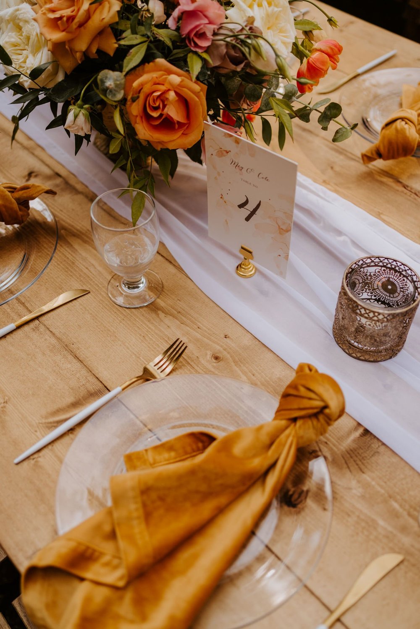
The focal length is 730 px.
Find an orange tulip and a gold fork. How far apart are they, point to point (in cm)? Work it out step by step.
Orange tulip: pixel (318, 63), depth ~ 78.3 cm
Gold fork: pixel (148, 373), depth ~ 74.8 cm
Offset across the image ~ 37.5 cm
Depth offset = 78.3 - 74.8 = 3.5 cm
Straight-line distance = sqrt(offset across the image**2 + depth offset**2) = sqrt(37.5**2 + 3.5**2) = 37.7 cm
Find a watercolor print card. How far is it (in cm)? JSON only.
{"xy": [250, 197], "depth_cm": 76.3}
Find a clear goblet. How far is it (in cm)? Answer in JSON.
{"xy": [127, 246], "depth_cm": 79.7}
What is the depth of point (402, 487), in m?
0.675
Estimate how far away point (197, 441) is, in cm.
65.4
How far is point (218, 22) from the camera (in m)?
0.682
